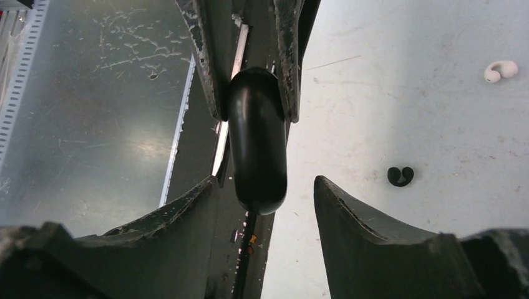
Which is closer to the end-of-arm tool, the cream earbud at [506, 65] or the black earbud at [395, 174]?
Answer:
the black earbud
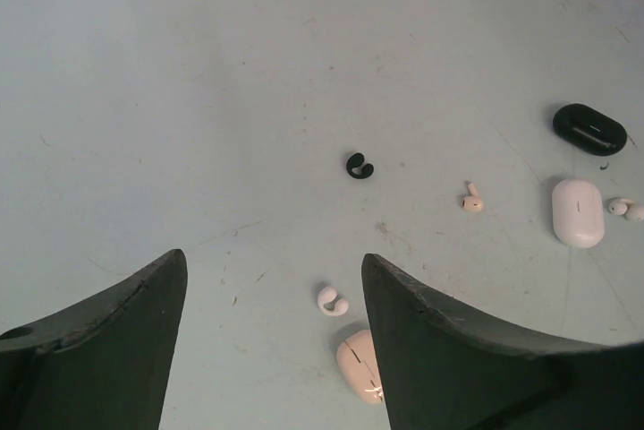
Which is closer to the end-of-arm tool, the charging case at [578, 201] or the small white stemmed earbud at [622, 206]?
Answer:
the charging case
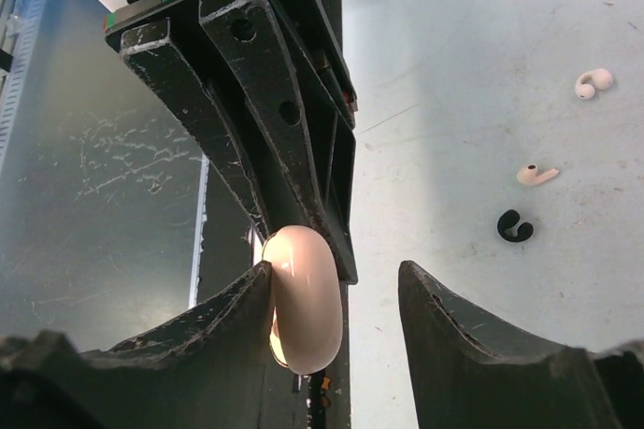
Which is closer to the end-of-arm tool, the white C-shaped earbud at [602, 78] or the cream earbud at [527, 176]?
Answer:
the cream earbud
